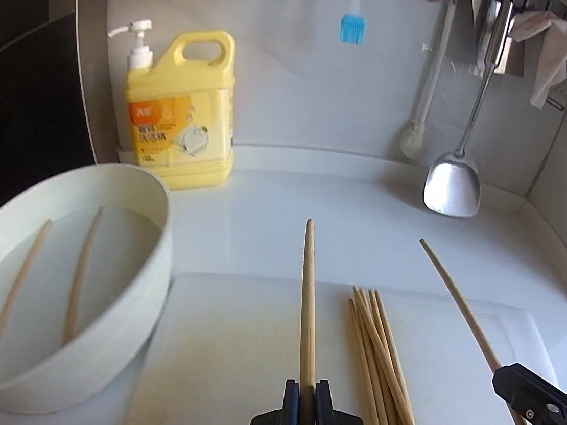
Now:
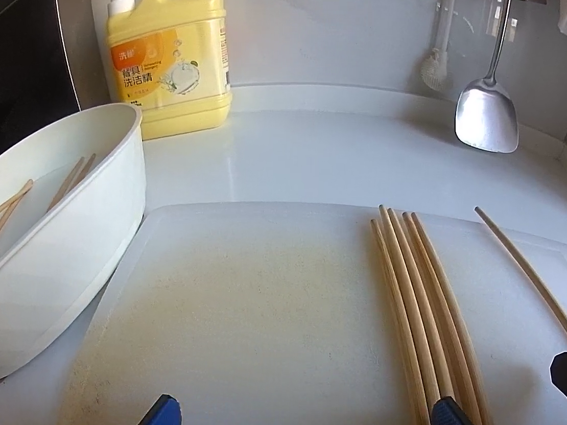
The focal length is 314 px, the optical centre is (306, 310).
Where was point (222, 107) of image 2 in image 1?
[225, 169]
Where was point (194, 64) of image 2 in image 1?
[205, 129]
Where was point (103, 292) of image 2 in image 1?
[148, 346]
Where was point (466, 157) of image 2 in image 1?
[431, 221]
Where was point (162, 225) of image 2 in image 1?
[188, 291]
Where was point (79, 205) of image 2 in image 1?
[139, 288]
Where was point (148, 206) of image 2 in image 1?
[173, 272]
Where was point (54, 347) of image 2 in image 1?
[106, 387]
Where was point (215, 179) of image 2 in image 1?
[224, 247]
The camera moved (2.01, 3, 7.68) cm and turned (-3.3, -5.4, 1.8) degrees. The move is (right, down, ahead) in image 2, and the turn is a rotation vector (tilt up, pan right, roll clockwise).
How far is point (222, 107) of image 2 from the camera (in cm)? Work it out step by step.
Match in image 1: (225, 169)
Lens distortion: too large to triangulate
Depth ~ 30.3 cm
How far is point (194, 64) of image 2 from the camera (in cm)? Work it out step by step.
Match in image 1: (205, 129)
Lens distortion: too large to triangulate
Depth ~ 24.6 cm
